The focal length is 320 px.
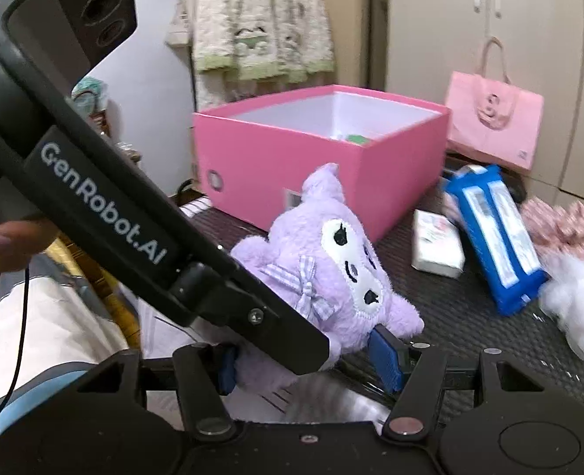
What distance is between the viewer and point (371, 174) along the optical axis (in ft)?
0.816

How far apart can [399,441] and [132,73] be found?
1.637m

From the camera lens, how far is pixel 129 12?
114 millimetres

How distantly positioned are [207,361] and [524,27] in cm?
118.8

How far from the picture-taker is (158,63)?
52.32 inches

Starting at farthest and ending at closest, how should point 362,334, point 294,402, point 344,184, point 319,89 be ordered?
point 319,89, point 344,184, point 294,402, point 362,334

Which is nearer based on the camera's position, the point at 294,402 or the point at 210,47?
the point at 294,402

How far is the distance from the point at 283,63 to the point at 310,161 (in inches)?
39.30

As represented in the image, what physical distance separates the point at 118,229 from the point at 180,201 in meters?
1.732

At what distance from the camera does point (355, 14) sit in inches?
42.08

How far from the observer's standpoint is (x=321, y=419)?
170 millimetres

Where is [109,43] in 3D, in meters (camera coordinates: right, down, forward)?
(-0.088, -0.095, 0.119)

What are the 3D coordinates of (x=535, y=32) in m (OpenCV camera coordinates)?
(0.748, -0.672, 0.659)

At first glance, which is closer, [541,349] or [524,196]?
[541,349]

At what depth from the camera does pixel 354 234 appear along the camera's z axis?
0.466 ft

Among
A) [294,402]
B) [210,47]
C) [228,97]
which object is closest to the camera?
[294,402]

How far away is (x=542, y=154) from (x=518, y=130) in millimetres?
190

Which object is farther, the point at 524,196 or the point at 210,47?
the point at 210,47

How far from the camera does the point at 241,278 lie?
0.091 m

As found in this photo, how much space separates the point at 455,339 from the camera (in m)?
0.212

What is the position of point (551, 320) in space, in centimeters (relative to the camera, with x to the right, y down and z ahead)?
(22.6, 6.9, 21.2)

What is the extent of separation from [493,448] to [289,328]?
75mm

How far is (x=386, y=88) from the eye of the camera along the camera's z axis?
3.526ft
